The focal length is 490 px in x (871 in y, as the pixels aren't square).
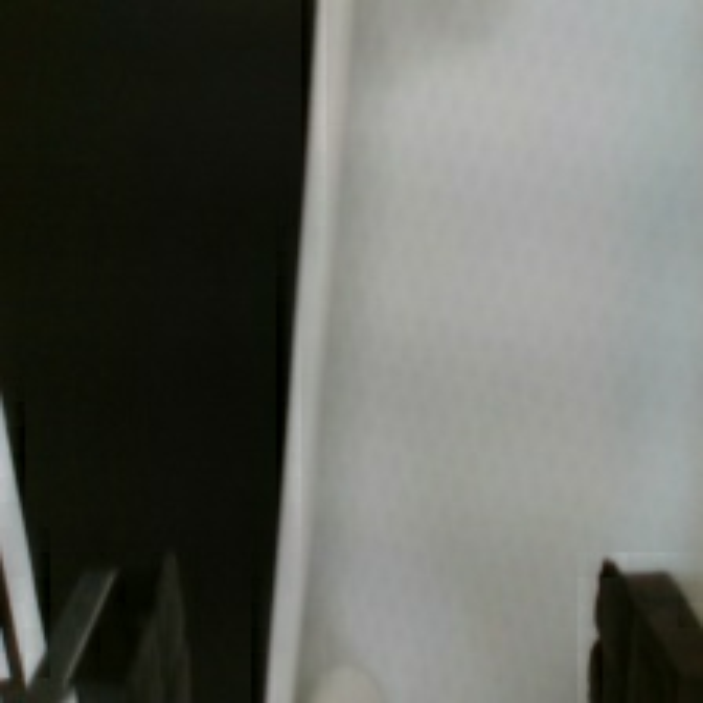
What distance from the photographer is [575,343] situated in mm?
163

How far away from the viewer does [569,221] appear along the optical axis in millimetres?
159

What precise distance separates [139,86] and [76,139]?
0.082ft

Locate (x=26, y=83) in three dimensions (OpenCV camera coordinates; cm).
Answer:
(-11.2, -5.0, 16.8)

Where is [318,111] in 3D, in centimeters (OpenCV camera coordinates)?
(-1.2, -4.3, 16.1)

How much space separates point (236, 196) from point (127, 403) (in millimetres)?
59

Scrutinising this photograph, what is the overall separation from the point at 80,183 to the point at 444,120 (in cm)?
12.4

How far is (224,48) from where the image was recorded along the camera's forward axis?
0.530 feet

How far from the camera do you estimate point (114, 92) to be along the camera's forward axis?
16.6 centimetres

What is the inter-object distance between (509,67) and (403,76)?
3.3cm

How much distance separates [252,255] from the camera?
0.553 feet

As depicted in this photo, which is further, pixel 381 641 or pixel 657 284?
pixel 381 641

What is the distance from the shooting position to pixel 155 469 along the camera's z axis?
0.590 feet

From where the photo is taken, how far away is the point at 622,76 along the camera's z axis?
0.153m

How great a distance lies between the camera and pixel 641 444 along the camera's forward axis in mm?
164

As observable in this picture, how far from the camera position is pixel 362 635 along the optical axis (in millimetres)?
180

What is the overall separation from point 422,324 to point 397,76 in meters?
0.046

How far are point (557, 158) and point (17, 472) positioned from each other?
20.0cm

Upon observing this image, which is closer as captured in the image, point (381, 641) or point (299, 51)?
point (299, 51)

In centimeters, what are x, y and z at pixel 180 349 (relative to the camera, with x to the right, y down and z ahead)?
(-6.2, 0.1, 17.4)
